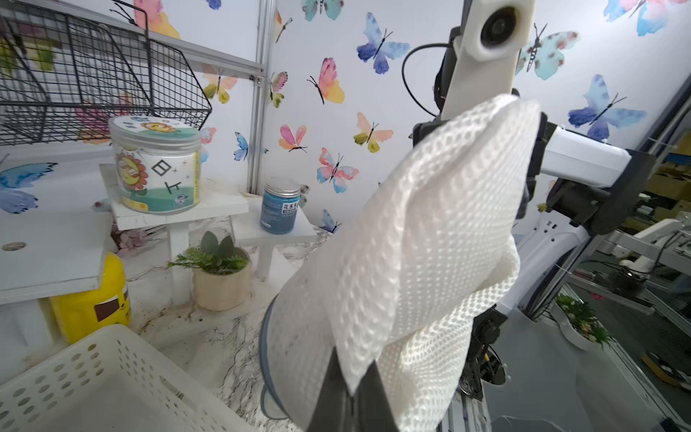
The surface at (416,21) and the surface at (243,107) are 53.3 centimeters apart.
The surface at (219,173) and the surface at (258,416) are 63.2 centimeters apart.
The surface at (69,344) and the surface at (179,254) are 16.8 centimeters apart.
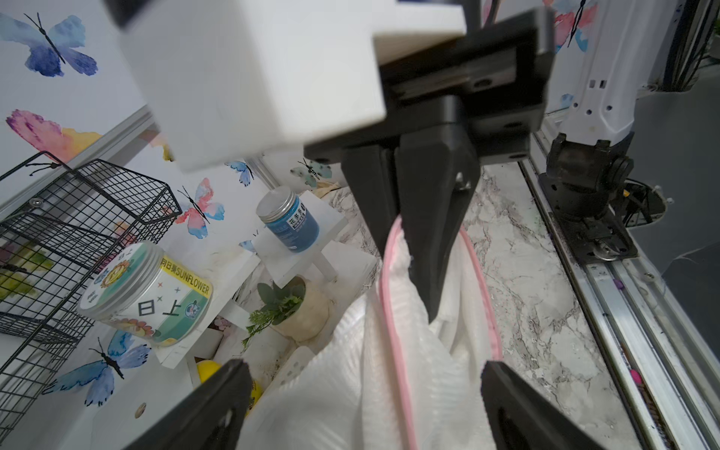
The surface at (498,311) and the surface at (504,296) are 2.7 centimeters apart.
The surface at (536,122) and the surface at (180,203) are 70.9 centimeters apart.
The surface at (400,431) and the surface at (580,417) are 34.6 centimeters apart.
